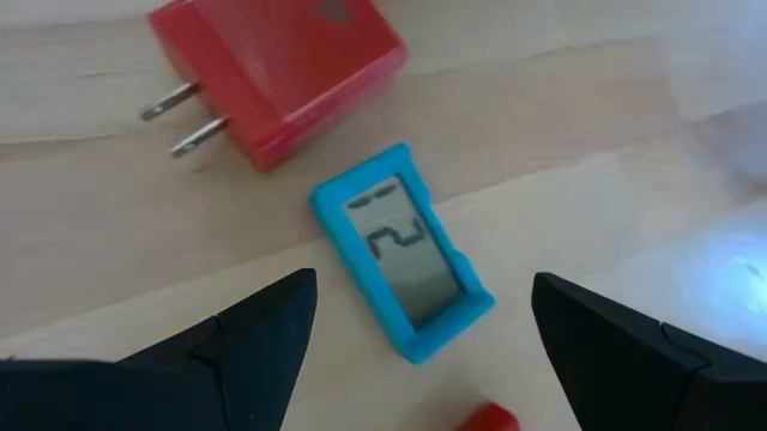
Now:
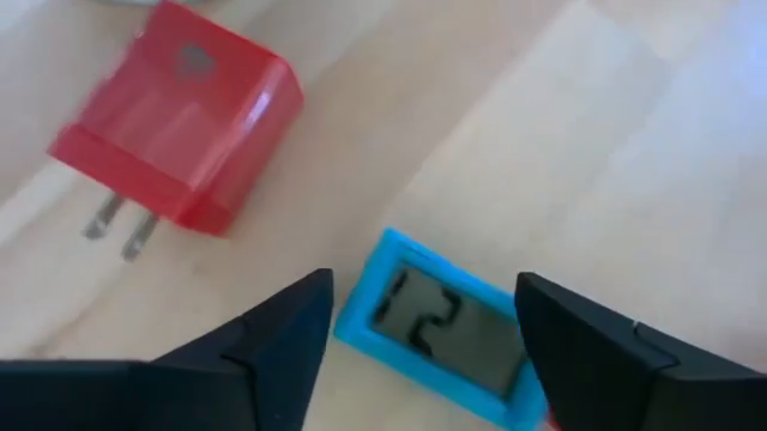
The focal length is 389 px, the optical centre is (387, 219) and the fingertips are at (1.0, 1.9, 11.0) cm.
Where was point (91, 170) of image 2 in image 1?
[187, 54]
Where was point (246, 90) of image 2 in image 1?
[366, 58]
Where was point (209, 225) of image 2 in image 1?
[266, 159]
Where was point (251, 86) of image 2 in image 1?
[374, 57]
